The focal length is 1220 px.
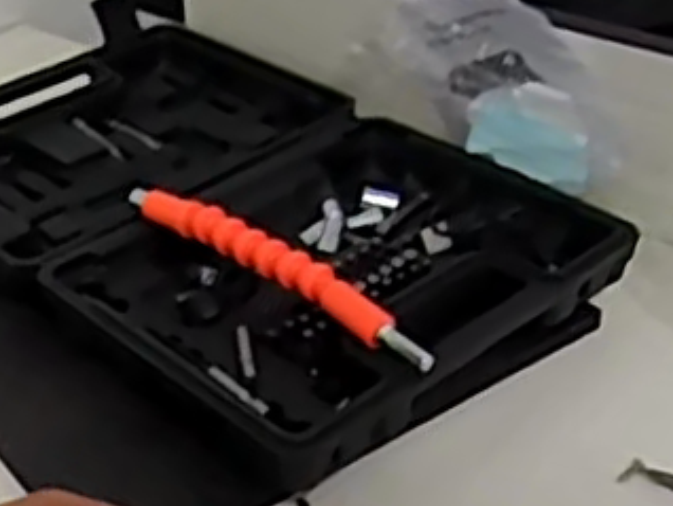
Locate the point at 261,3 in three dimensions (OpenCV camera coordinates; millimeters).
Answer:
(-42, -137, 684)

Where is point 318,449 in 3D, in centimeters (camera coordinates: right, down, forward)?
(-0.6, 7.0, 43.2)

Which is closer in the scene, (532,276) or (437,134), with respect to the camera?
(532,276)

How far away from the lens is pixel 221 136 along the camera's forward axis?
650mm

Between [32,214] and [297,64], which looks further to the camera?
[297,64]

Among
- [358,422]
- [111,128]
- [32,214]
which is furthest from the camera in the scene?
[111,128]

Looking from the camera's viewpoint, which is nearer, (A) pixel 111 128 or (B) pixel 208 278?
(B) pixel 208 278

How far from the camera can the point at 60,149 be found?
62.5 cm

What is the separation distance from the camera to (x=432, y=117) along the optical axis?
0.624 metres

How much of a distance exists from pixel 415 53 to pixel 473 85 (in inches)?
1.43

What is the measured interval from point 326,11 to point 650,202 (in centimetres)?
20.6

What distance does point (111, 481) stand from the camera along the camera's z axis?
46.5cm

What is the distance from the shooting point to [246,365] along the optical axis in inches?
18.32

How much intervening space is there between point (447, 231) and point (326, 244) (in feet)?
0.181

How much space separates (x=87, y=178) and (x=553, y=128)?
0.747 ft

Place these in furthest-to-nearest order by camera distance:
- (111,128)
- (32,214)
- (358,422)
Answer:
(111,128)
(32,214)
(358,422)

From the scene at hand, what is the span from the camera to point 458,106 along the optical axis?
612mm

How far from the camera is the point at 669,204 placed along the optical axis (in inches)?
21.57

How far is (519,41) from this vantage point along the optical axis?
0.585m

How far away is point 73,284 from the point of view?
51.3 cm

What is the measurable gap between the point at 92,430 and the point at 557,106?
260 mm

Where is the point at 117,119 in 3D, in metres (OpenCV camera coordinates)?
(-0.119, -0.072, 0.666)

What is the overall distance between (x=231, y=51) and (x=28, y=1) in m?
0.199
